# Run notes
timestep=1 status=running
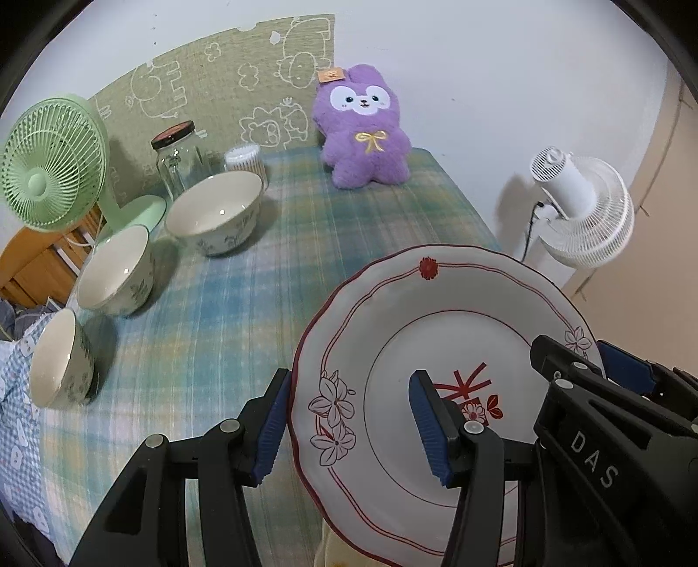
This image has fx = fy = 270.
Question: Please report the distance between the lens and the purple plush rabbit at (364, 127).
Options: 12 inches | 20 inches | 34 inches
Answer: 12 inches

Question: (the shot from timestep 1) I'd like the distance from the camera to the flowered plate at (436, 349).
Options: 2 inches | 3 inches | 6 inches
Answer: 6 inches

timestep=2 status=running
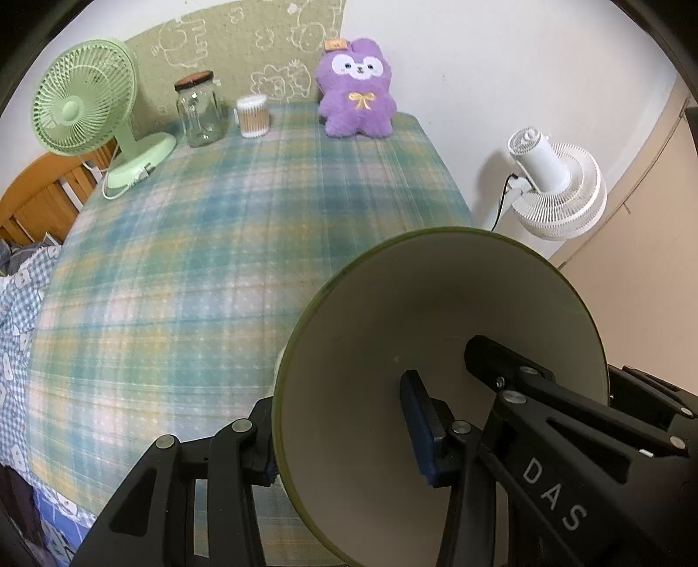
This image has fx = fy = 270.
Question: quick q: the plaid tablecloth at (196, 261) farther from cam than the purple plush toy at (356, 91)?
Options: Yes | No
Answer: No

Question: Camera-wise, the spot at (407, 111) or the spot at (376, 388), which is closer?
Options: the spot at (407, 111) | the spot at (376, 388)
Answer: the spot at (376, 388)

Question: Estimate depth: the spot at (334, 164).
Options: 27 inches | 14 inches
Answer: 14 inches

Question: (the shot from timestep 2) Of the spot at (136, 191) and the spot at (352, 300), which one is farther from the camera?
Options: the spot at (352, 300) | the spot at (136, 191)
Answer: the spot at (136, 191)

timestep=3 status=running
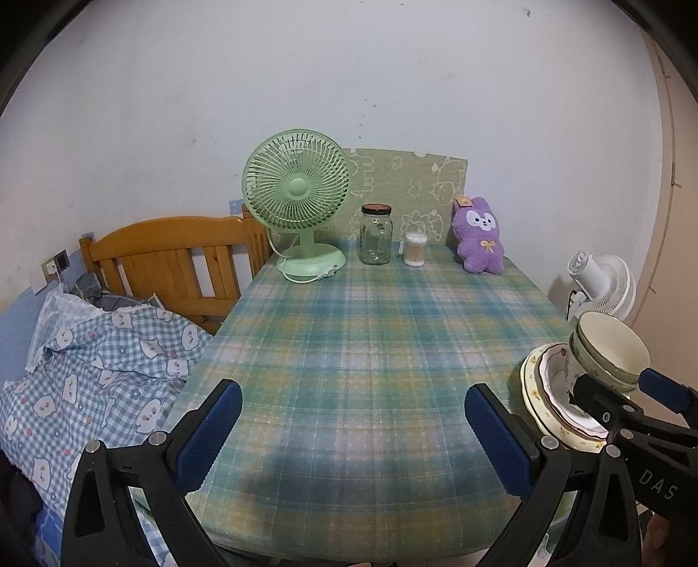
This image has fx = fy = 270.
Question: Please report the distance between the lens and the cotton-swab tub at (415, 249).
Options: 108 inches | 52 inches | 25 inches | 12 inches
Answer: 25 inches

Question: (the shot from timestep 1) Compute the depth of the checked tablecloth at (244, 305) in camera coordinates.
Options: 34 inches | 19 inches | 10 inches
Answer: 10 inches

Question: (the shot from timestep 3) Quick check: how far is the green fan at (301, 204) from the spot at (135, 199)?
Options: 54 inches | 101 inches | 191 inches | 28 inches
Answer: 28 inches

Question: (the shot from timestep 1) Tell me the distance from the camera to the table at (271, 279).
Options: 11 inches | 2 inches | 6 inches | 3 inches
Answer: 11 inches

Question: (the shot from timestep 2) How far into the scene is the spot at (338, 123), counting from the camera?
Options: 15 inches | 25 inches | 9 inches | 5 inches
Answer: 15 inches

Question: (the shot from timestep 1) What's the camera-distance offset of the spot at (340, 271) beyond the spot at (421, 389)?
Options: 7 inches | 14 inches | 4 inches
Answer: 7 inches

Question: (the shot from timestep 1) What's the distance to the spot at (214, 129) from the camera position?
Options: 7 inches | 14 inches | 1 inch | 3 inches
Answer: 14 inches

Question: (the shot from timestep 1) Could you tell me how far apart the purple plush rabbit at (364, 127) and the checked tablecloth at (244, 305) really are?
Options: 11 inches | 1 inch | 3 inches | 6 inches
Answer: 11 inches

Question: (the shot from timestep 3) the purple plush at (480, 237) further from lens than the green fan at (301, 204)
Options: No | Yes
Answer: Yes

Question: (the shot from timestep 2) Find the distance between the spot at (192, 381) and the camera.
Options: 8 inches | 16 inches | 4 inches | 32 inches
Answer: 8 inches

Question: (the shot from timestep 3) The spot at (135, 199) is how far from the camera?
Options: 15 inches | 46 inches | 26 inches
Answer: 26 inches

